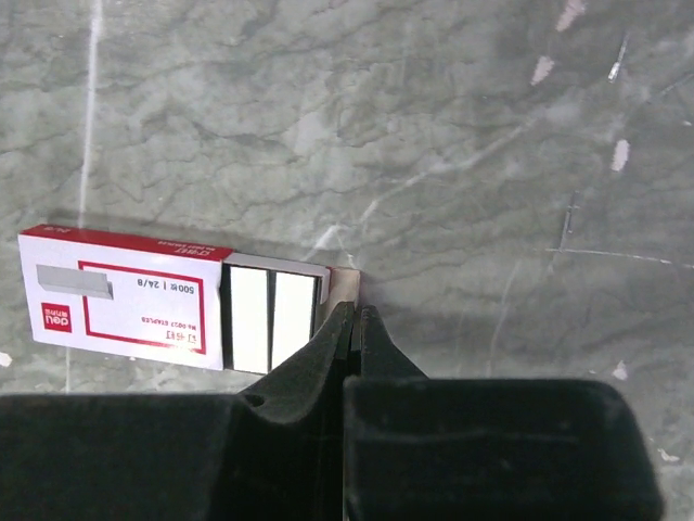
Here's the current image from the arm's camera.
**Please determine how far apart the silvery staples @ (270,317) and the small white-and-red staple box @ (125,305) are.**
About 4.8cm.

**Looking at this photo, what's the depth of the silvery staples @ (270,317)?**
About 15.2cm.

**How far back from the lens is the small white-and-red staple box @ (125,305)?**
About 15.7cm.

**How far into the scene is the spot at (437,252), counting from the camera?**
About 14.2cm.

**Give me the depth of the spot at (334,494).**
About 6.4cm.

